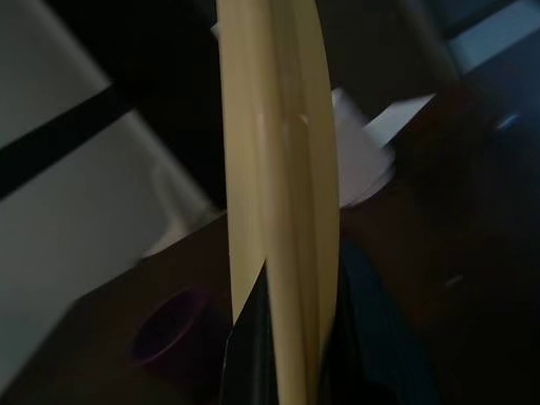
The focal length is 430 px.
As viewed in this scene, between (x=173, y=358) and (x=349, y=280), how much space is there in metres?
0.31

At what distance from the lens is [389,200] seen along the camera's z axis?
0.43 metres

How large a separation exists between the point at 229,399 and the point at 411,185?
39.2 cm

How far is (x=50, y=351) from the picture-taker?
2.481 feet

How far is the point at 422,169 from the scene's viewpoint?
1.439 feet

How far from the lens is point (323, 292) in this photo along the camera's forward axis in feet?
0.25

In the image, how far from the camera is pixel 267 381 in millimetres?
66

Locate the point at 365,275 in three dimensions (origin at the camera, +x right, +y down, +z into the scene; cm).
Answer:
(1.8, 1.4, 8.1)

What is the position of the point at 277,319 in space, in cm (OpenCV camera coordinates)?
(0.1, 1.8, 6.6)

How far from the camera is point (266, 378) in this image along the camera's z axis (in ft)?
0.22

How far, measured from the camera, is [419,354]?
0.07 m

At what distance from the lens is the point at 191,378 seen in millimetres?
366

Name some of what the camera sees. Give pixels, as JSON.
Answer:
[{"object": "plate", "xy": [276, 199]}]
